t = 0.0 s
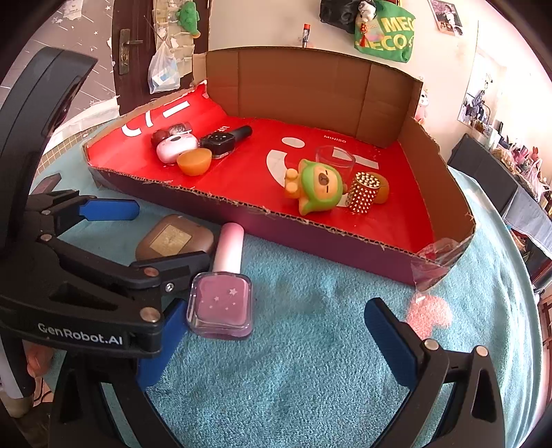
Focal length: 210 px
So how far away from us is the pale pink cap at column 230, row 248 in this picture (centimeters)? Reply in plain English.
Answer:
Its depth is about 13.2 centimeters.
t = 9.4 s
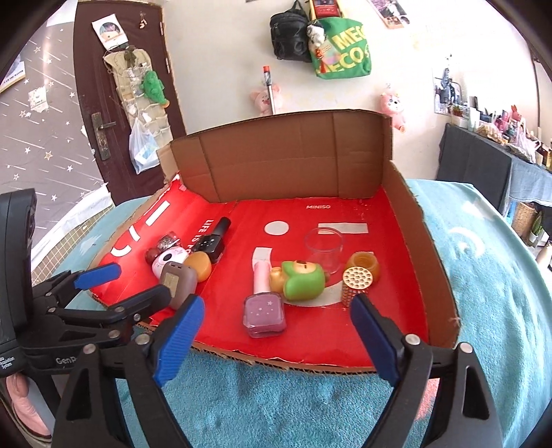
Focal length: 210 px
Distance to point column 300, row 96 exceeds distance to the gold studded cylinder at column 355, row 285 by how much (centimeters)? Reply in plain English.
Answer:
About 91.5 centimeters.
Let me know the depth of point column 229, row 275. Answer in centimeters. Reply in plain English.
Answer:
23.0 centimeters, roughly.
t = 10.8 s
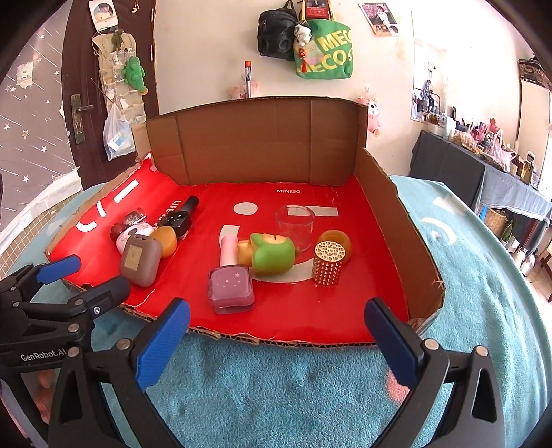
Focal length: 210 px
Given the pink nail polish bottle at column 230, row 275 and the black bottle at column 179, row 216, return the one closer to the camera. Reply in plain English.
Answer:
Looks like the pink nail polish bottle.
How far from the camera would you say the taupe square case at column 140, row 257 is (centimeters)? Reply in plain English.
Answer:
16.8 centimeters from the camera.
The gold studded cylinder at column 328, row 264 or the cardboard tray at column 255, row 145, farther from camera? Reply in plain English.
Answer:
I'd go with the cardboard tray.
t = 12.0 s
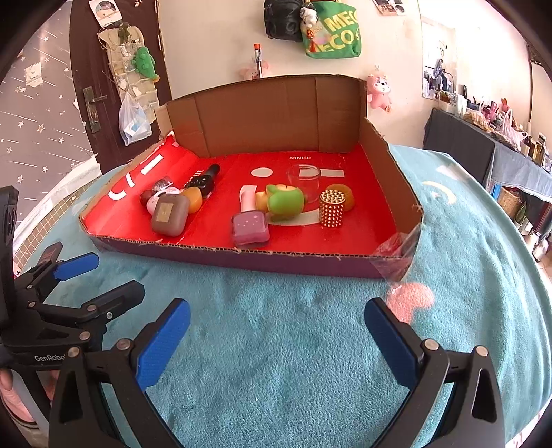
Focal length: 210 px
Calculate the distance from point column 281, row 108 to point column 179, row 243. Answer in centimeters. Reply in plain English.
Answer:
I'd say 26.0 centimeters.
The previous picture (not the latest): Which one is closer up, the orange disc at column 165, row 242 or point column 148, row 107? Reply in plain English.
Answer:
The orange disc at column 165, row 242 is closest.
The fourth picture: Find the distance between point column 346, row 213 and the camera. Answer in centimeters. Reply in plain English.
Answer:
Its depth is about 21.9 centimeters.
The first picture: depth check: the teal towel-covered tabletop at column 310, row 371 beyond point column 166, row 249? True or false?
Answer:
False.
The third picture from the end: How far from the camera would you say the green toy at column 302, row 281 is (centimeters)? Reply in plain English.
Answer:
Maybe 16.8 centimeters.
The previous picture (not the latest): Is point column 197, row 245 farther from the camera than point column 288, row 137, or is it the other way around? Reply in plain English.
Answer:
point column 288, row 137
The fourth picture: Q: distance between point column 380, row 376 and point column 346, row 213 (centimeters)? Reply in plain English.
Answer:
About 16.4 centimeters.
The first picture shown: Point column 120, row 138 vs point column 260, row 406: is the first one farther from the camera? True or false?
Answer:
True.
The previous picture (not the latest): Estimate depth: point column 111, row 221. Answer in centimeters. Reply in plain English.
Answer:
Estimated at 23.2 centimeters.
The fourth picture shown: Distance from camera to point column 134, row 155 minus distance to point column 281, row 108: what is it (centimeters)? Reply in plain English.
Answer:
The gap is 66.8 centimeters.
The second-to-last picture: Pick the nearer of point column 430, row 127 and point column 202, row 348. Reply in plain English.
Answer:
Point column 202, row 348 is closer.
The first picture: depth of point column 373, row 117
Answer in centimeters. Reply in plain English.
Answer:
Depth: 26.3 centimeters.
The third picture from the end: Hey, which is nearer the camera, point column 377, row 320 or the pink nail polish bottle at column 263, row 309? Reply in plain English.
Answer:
I'd say point column 377, row 320.
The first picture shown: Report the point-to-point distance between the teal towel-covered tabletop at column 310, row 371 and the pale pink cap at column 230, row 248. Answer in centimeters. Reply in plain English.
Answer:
8.9 centimeters
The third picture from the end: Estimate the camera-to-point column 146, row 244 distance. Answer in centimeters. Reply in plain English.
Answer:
Estimated at 27.6 centimeters.
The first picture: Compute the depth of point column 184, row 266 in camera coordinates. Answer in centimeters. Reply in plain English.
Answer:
10.4 centimeters or so.
